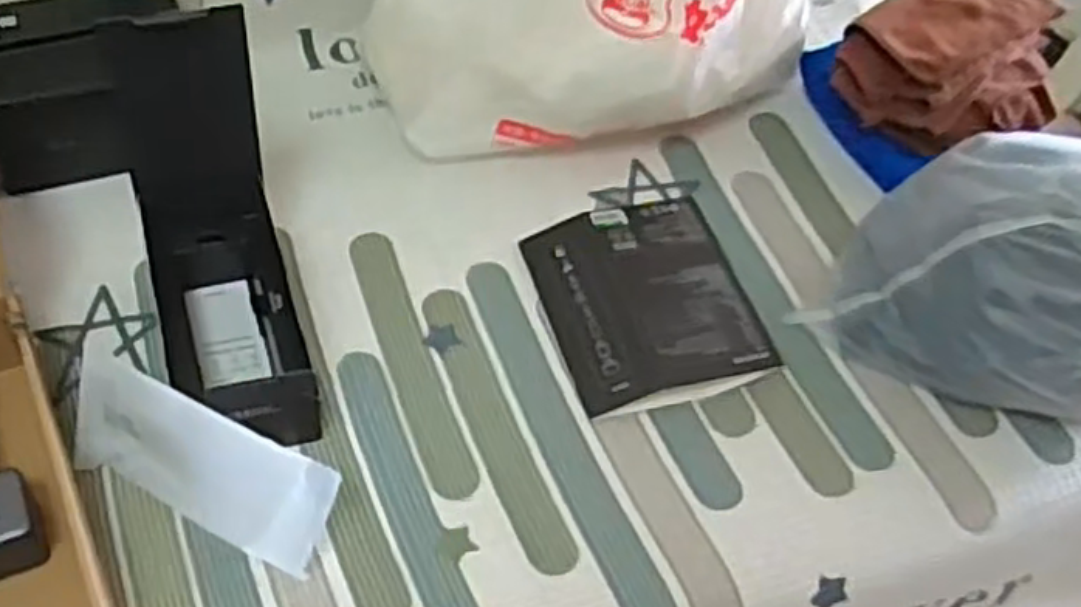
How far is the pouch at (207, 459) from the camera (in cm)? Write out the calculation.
Edges: (78, 396), (326, 531)
Physical size ≈ 19.1 cm
Size in the image = √((326 - 78)² + (531 - 396)²) = 282 px
Focal length ≈ 1050 px
Depth = focal length · physical size / size in the image = 1050 · 19.1 / 282 = 71.1 cm
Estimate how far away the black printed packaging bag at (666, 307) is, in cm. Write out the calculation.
Edges: (595, 212), (675, 402)
Physical size ≈ 16.6 cm
Size in the image = √((675 - 595)² + (402 - 212)²) = 206 px
Depth = focal length · physical size / size in the image = 1050 · 16.6 / 206 = 84.6 cm
